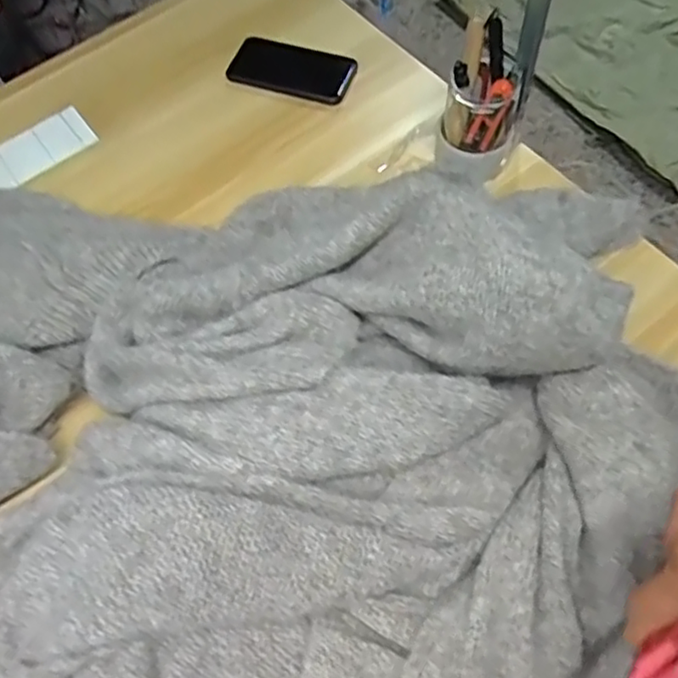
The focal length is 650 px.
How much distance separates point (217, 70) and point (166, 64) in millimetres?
70

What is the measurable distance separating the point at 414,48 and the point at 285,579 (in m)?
1.713

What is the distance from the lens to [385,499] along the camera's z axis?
1.525 ft

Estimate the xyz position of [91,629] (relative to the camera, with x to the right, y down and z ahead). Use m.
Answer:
(-0.153, 0.179, 0.403)

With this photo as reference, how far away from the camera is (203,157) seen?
82.8 centimetres

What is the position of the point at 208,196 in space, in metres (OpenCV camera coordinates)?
(-0.166, -0.181, 0.832)

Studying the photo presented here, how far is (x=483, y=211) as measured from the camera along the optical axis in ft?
1.648

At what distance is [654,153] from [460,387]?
133.3 centimetres

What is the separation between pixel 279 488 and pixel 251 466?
0.025m

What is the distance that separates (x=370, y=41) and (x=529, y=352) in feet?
1.700

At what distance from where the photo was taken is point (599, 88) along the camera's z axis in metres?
1.650

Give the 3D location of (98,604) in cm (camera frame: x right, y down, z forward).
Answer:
(-15.0, 16.5, 40.7)

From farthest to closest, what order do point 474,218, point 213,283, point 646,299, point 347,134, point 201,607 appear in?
point 347,134, point 646,299, point 213,283, point 474,218, point 201,607

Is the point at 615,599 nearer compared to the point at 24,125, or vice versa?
the point at 615,599

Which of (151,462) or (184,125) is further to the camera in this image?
(184,125)

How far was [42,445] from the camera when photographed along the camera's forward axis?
1.966ft

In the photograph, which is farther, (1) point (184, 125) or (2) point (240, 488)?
(1) point (184, 125)

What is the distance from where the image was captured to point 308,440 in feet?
1.551

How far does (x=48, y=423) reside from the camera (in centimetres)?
61.2

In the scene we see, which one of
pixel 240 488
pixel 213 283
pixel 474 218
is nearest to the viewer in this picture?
pixel 240 488

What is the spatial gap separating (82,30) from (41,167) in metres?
0.685

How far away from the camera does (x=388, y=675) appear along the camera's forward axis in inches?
17.00

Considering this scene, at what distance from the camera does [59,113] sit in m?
0.824
